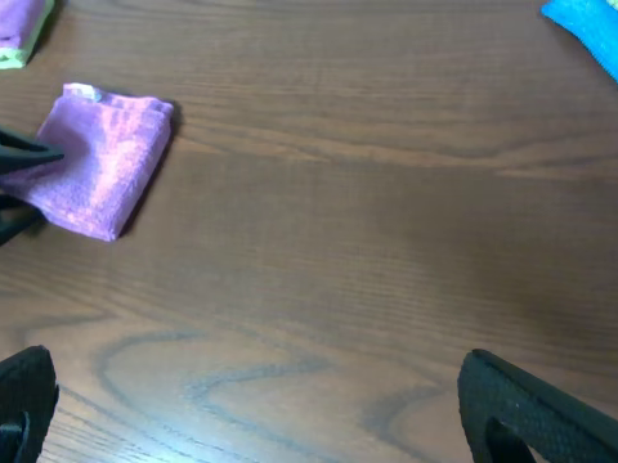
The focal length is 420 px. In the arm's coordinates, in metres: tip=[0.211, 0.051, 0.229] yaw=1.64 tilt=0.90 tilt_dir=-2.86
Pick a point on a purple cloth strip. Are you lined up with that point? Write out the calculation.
Purple cloth strip: at (108, 129)
Spot straight below the gripper: (338, 414)
Error right in the image ≈ -0.216 m
Error up in the image ≈ 0.277 m
Image right, in the arm's axes = (cos(yaw), sin(yaw)) = (cos(1.64), sin(1.64)) = (-0.069, 0.998)
Image up, in the arm's axes = (-sin(yaw), cos(yaw)) = (-0.998, -0.069)
Move = error right * image right + error up * image up = -0.216 * (-0.069, 0.998) + 0.277 * (-0.998, -0.069) = (-0.262, -0.235) m
Target = tip + move = (0.211, 0.051) + (-0.262, -0.235) = (-0.051, -0.184) m
Length of the move = sqrt((-0.262)^2 + (-0.235)^2) = 0.352 m
Lined up (within 0.02 m)? 0.352 >= 0.02, so no
